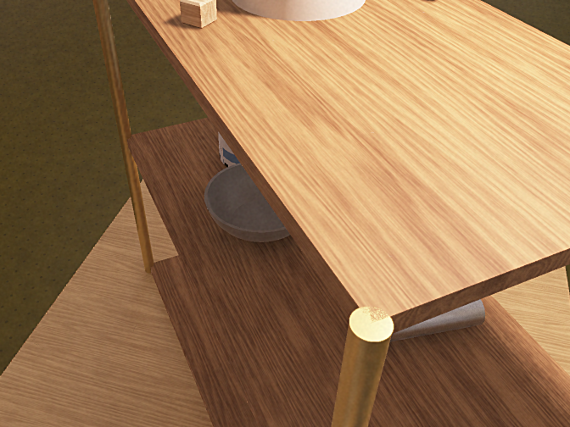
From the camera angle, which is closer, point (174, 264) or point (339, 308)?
point (339, 308)

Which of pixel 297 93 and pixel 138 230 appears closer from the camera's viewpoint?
pixel 297 93

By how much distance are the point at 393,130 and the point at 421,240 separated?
83 millimetres

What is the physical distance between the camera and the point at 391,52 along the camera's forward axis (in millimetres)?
365

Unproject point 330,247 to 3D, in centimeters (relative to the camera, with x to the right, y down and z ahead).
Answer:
(1.8, 1.4, 22.9)

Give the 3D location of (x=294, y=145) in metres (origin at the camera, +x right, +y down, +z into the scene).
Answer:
(0.005, -0.034, 0.283)

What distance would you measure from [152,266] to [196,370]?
0.20 metres

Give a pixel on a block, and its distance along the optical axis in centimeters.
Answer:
[198,13], 37.7 centimeters

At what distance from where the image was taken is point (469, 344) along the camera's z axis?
477 millimetres

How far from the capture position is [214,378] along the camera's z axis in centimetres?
70.4

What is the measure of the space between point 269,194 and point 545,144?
0.471 ft

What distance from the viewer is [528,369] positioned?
0.46 m

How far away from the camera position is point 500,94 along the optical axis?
32.7cm

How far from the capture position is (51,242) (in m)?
2.05

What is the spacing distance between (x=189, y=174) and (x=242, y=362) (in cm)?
25.9

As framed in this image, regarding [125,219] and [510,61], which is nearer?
[510,61]

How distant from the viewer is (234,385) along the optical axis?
698mm

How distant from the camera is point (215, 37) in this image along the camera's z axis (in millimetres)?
376
